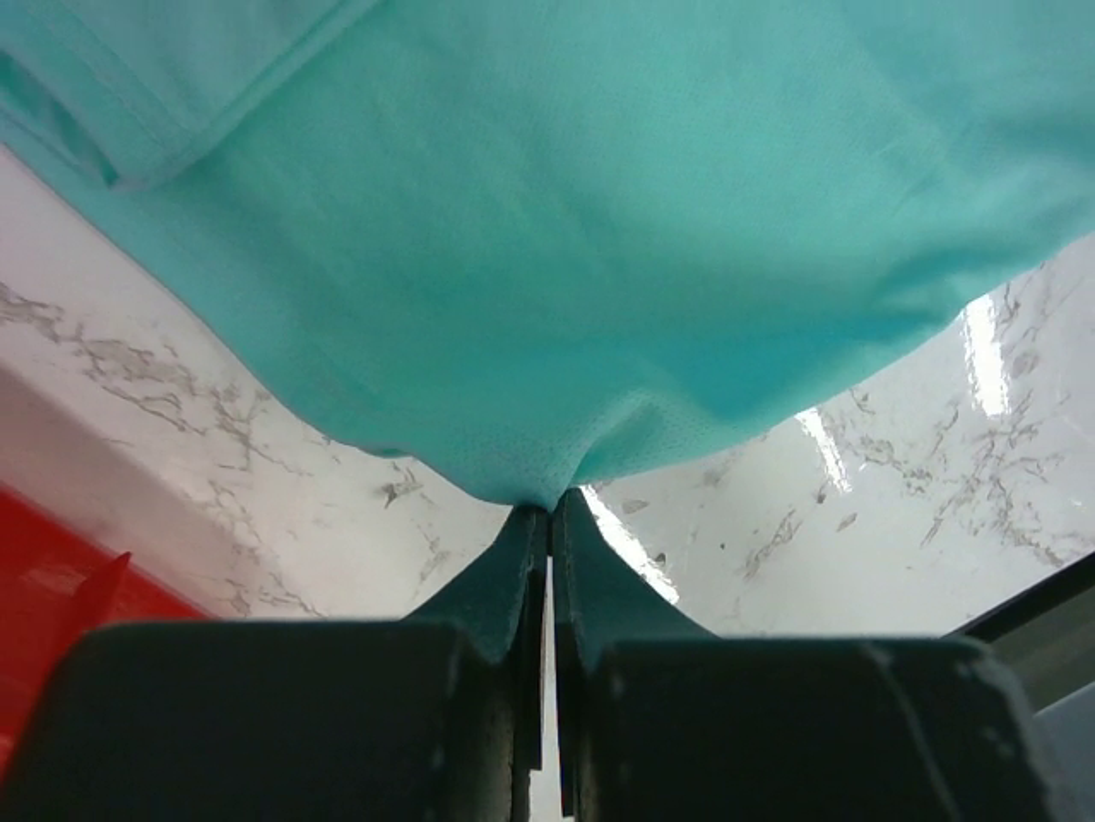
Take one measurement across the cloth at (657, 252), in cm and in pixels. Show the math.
Actual span: about 27.9 cm
Opposite edges: (129, 252), (1053, 252)
Apparent span = 1053 - 129 = 924 px
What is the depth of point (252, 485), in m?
0.206
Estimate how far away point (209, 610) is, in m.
0.228
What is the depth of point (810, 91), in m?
0.176
